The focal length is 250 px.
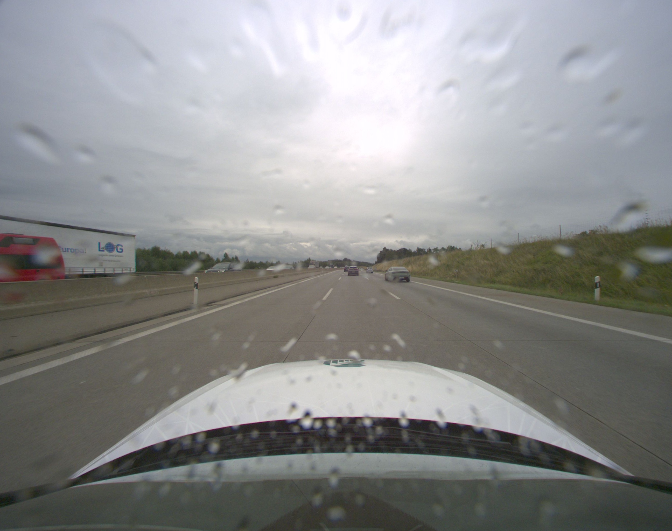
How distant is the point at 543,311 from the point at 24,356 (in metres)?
12.7

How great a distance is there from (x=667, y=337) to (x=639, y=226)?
51.7ft

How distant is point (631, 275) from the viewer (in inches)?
479

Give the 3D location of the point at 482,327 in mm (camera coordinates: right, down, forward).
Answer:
(3397, 1497, 6045)

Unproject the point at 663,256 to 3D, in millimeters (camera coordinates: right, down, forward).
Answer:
(15469, -376, 12033)

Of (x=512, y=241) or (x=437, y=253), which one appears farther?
(x=437, y=253)

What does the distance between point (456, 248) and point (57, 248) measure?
44043mm

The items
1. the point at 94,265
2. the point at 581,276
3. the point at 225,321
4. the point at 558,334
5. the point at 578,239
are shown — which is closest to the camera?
the point at 558,334

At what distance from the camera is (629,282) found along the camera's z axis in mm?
11845

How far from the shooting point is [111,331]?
640cm

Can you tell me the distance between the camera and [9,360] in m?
4.36

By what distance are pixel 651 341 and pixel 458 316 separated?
3575 mm

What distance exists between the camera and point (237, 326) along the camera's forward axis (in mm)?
6503

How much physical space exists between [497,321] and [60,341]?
33.3 feet

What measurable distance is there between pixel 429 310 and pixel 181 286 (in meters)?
11.7

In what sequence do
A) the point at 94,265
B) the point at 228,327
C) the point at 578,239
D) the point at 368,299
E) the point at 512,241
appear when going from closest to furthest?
the point at 228,327 < the point at 368,299 < the point at 94,265 < the point at 578,239 < the point at 512,241

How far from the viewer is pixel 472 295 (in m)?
12.5

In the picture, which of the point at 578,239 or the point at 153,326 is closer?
the point at 153,326

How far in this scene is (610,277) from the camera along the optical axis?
13249 mm

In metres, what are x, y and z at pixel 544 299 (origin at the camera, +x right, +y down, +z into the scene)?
(8.70, 1.50, 10.75)

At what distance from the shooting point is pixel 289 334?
5660mm

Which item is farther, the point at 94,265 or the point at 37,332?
the point at 94,265

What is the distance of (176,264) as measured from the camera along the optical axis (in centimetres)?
6582
